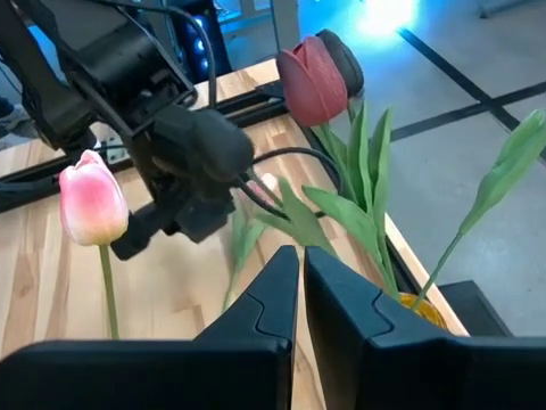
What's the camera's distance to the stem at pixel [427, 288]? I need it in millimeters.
It's 308 mm away.
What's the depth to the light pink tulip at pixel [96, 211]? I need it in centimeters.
Somewhere near 17.5 cm.
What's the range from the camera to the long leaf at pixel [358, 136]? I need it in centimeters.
The camera is 24.1 cm from the long leaf at pixel [358, 136].
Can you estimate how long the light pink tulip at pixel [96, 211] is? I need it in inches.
I'd say 1.7 in.
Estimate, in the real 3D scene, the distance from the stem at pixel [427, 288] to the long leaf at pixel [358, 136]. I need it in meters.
Just about 0.153 m.
